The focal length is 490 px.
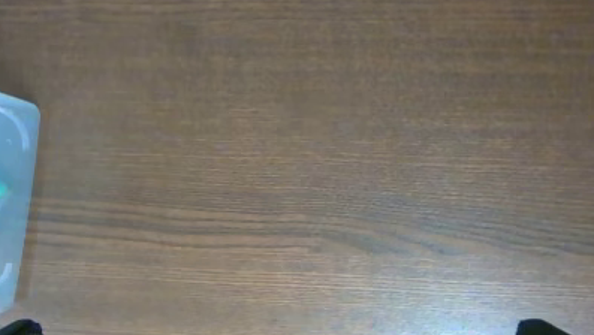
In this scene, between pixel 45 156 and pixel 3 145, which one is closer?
pixel 3 145

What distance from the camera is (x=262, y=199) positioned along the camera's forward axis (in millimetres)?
365

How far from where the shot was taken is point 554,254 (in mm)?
366

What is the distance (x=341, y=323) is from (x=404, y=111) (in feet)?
0.54

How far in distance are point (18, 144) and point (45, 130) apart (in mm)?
23

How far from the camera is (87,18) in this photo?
0.36m

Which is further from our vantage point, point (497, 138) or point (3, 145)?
point (497, 138)

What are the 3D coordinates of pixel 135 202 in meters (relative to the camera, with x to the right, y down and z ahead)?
(-0.124, 0.027, 0.365)

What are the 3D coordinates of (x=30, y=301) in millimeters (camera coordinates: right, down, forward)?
(-208, 105, 367)

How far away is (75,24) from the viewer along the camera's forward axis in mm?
361

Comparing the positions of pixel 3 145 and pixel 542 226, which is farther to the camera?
pixel 542 226

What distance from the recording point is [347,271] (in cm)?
36.6

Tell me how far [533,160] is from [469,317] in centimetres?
12.5

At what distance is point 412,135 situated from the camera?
36.4 cm

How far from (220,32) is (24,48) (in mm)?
153

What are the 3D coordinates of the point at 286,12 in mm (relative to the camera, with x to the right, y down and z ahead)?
(-8, -115, 361)

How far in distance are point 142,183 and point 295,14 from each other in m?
0.17

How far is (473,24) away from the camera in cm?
36.2

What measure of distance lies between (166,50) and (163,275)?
172 millimetres

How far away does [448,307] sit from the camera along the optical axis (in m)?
0.37

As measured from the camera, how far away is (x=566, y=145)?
1.194 ft
